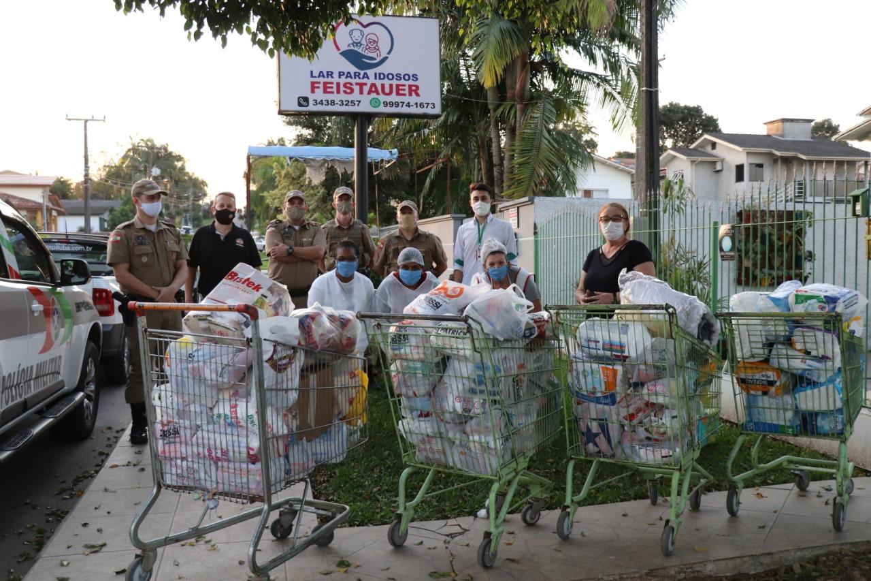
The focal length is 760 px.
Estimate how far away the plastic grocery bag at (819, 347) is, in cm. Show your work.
Edge pixels: (793, 334), (840, 355)
True size: about 28.6 cm
Apparent size = sqrt((840 - 793)^2 + (355 - 334)^2) = 51 px
Depth = focal length * true size / apparent size = 760 * 28.6 / 51 = 426.2 cm
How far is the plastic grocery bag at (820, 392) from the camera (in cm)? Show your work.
Edge pixels: (793, 393), (842, 393)
True size: about 27.3 cm
Apparent size = 842 - 793 = 49 px
Depth = focal length * true size / apparent size = 760 * 27.3 / 49 = 423.4 cm
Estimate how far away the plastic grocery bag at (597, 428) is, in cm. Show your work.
Edge pixels: (593, 396), (605, 457)
True size: about 32.4 cm
Apparent size = sqrt((605 - 593)^2 + (457 - 396)^2) = 62 px
Depth = focal length * true size / apparent size = 760 * 32.4 / 62 = 397.2 cm
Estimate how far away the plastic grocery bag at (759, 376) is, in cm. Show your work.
Edge pixels: (734, 374), (792, 380)
True size: about 33.2 cm
Apparent size = sqrt((792 - 734)^2 + (380 - 374)^2) = 58 px
Depth = focal length * true size / apparent size = 760 * 33.2 / 58 = 435.0 cm
